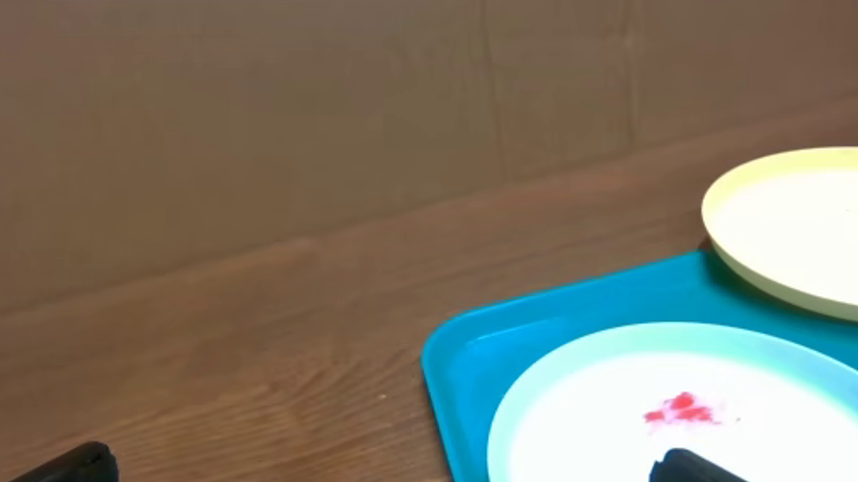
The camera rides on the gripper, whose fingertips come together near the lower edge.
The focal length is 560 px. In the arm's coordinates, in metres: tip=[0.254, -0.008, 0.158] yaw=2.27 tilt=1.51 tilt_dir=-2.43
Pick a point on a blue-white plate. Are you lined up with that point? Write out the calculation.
Blue-white plate: pixel (605, 447)
Going straight down, the gripper lands: below the picture
Gap right in the picture ~ 0.080 m
Gap up in the picture ~ 0.137 m
Picture right, in the arm's axes = (cos(yaw), sin(yaw)) = (cos(2.27), sin(2.27)) = (-0.644, 0.765)
Picture up, in the arm's axes = (-sin(yaw), cos(yaw)) = (-0.765, -0.644)
Move = gap right * picture right + gap up * picture up = 0.080 * (-0.644, 0.765) + 0.137 * (-0.765, -0.644) = (-0.156, -0.027) m
Goal = tip + move = (0.254, -0.008) + (-0.156, -0.027) = (0.098, -0.035) m
Length of the move = sqrt((-0.156)**2 + (-0.027)**2) = 0.158 m
Lined up (within 0.02 m)? 0.158 >= 0.02, so no
